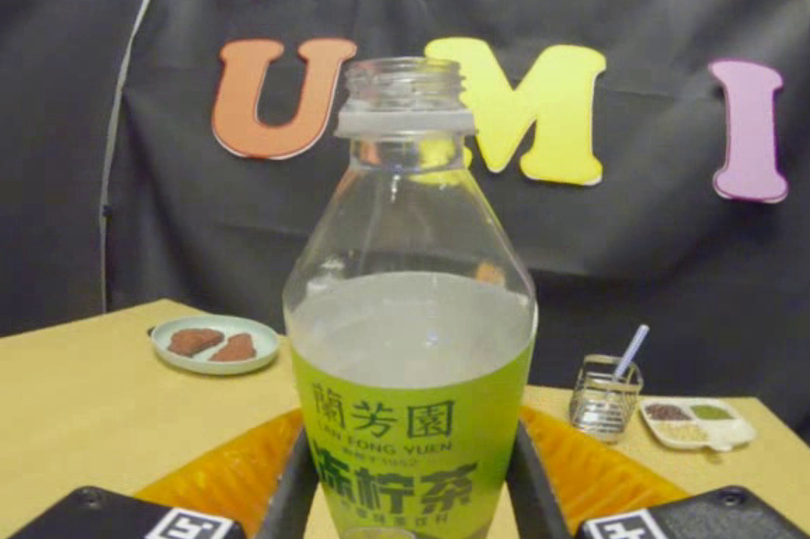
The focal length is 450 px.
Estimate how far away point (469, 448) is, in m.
0.098
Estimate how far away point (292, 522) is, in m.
0.085
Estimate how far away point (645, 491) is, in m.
0.080
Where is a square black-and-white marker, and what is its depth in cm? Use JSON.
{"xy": [188, 532], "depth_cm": 5.7}
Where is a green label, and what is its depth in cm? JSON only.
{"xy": [407, 444], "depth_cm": 9.4}
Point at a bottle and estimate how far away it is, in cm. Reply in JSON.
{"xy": [407, 301], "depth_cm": 9.4}
